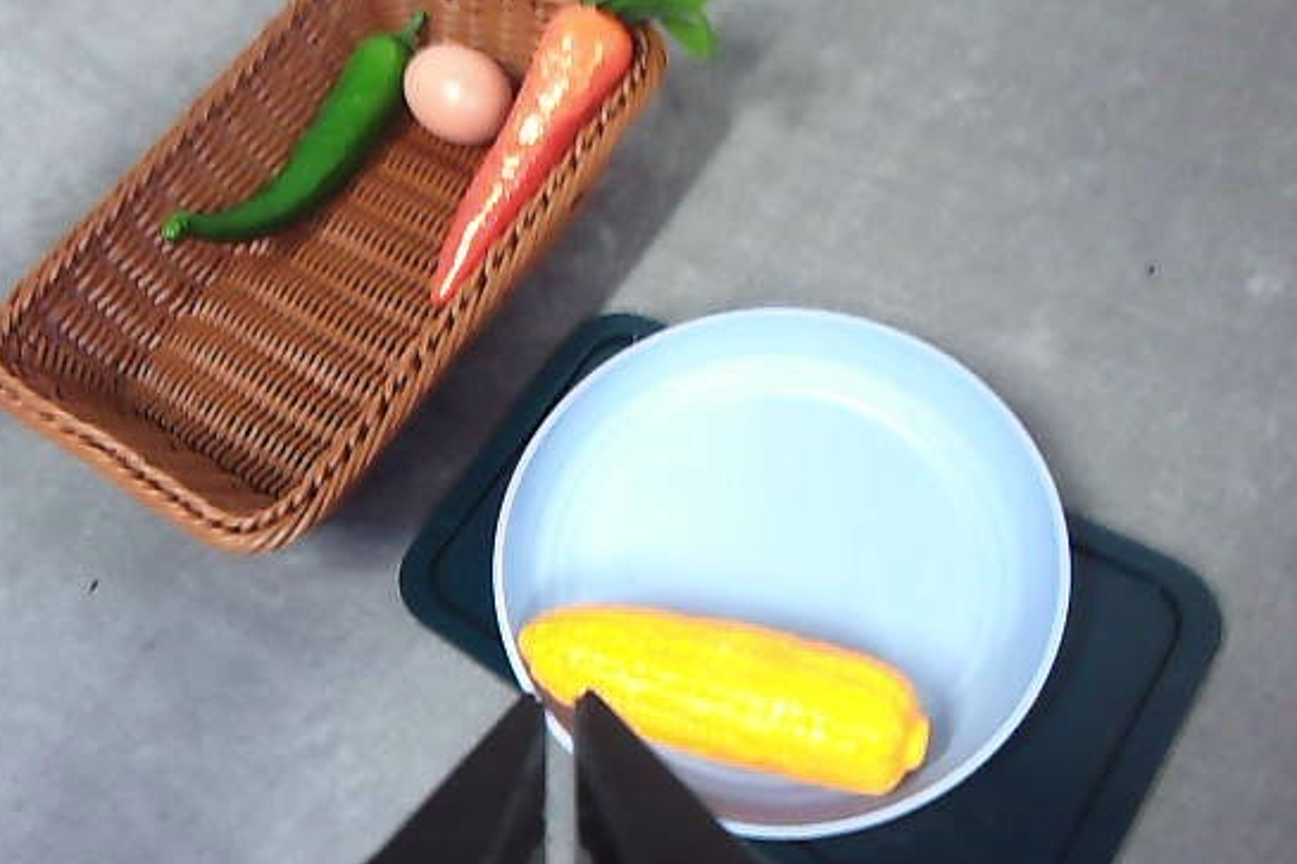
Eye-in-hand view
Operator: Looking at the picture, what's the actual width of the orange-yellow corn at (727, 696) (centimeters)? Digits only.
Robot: 4.6
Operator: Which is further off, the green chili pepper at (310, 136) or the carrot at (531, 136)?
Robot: green chili pepper
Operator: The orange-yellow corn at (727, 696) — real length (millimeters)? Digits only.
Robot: 137
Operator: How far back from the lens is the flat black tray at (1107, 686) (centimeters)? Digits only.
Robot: 36.2
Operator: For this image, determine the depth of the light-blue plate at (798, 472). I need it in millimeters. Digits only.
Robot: 419
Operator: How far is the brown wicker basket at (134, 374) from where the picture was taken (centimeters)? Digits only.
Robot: 50.6
